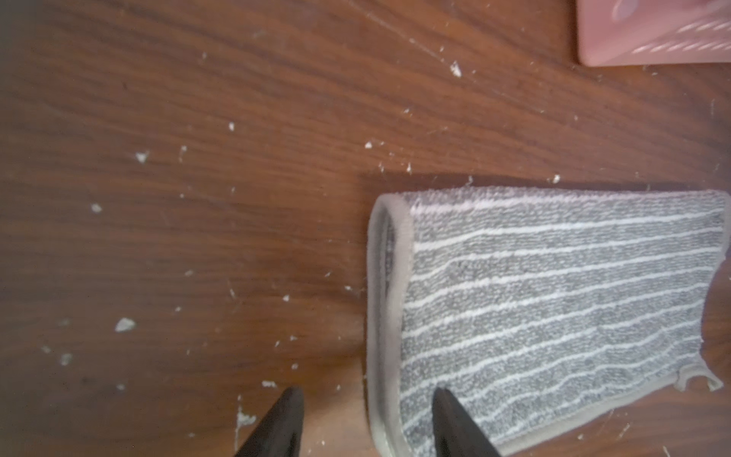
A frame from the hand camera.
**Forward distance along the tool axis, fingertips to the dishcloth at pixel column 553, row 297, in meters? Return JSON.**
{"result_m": 0.055}

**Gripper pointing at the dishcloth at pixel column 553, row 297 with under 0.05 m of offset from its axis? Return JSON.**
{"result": false}

